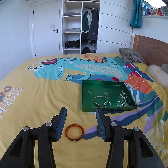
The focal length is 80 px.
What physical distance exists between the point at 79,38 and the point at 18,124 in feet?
6.733

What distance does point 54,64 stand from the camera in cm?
79.5

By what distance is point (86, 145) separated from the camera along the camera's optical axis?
0.768 ft

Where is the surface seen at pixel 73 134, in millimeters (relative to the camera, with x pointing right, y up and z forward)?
(-40, -201, 270)

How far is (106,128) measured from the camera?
0.234 feet

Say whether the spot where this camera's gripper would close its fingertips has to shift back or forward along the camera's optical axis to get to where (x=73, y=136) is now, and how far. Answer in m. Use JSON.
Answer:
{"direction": "forward", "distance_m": 0.134}

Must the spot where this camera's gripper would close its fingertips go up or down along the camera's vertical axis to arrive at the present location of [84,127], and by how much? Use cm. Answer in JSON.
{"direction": "down", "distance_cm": 14.1}

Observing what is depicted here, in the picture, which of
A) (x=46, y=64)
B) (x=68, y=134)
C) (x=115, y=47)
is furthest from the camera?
(x=115, y=47)

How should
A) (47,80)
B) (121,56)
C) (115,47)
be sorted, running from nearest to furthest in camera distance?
(47,80) → (121,56) → (115,47)

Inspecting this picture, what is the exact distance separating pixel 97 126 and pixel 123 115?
0.156m

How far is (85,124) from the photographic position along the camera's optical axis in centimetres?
30.9

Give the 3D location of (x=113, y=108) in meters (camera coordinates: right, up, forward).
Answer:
(0.141, -0.116, 0.354)

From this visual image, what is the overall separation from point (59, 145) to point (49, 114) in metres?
0.153

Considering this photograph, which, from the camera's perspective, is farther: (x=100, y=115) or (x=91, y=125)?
(x=91, y=125)

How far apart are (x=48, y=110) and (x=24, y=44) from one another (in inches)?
88.61

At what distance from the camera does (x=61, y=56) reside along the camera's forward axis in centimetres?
106.1

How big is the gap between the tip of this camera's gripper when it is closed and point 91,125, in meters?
0.226

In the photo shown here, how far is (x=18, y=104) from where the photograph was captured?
340mm

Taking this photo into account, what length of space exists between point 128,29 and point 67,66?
1.528 meters

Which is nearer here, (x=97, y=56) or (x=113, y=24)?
(x=97, y=56)

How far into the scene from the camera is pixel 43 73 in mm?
628

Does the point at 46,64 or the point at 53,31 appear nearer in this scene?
the point at 46,64

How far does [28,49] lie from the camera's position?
1.778 m

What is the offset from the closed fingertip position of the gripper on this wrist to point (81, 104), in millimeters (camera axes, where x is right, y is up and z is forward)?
(-10, -61, 264)

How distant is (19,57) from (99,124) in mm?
2286

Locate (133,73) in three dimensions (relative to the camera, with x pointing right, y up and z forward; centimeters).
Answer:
(48.0, 10.6, 66.3)

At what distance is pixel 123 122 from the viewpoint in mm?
317
